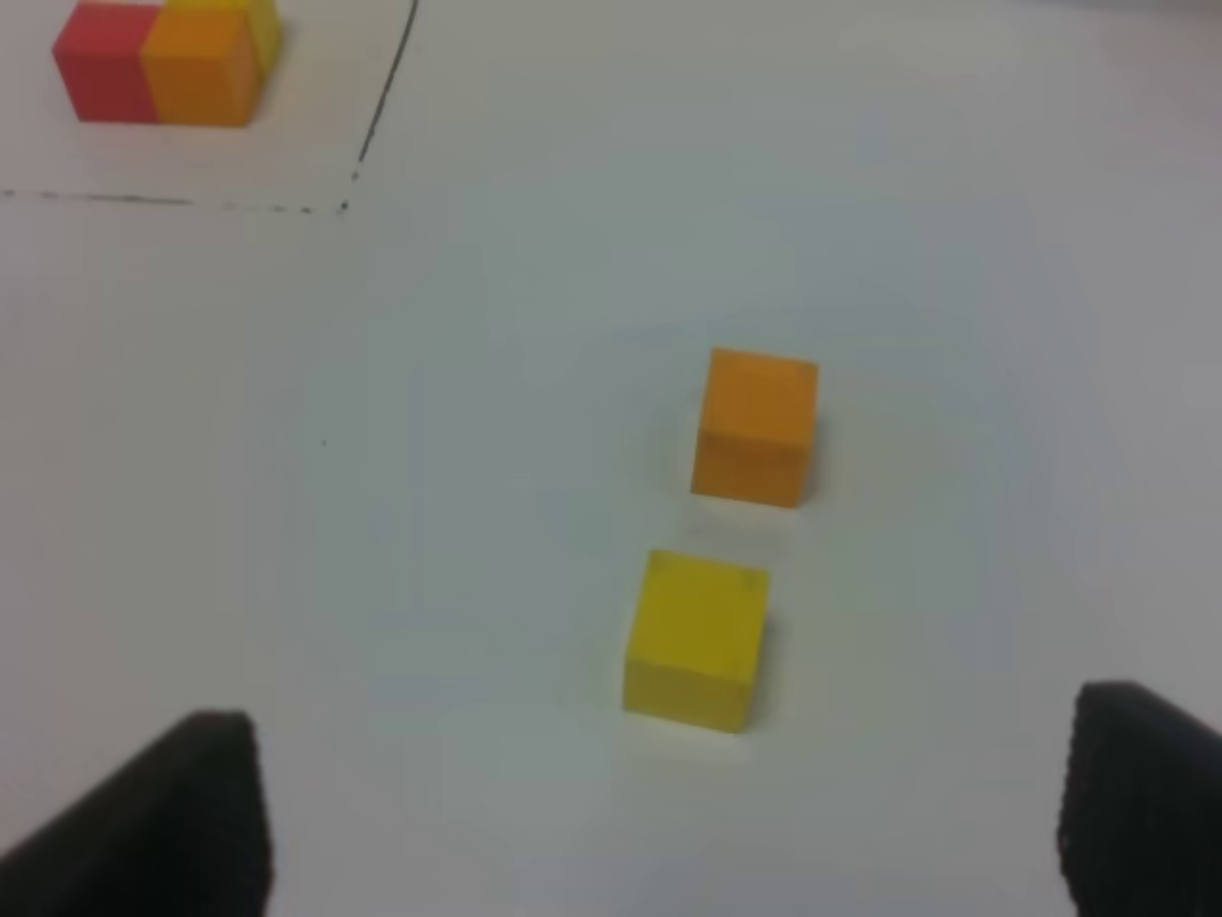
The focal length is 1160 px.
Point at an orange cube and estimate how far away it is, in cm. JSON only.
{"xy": [758, 425], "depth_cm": 41.6}
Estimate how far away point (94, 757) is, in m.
0.374
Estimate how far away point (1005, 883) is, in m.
0.354
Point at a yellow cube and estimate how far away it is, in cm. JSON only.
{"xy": [695, 639], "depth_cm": 36.3}
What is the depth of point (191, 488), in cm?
44.4
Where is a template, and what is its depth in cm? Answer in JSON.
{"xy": [168, 60], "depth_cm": 56.4}
